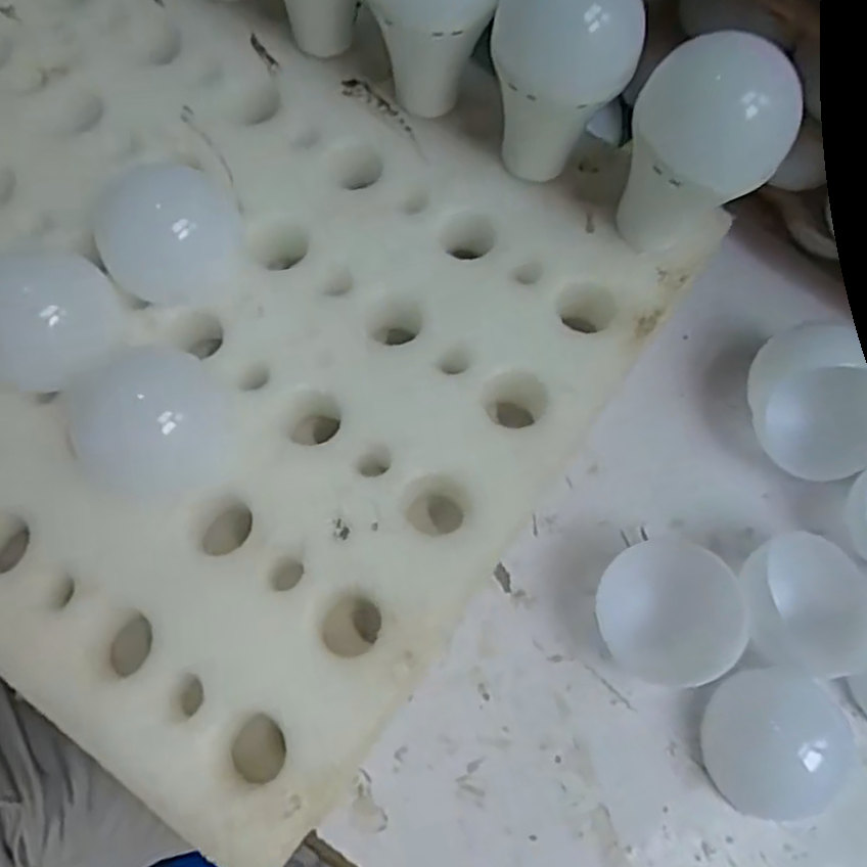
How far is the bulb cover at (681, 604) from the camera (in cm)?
38.3
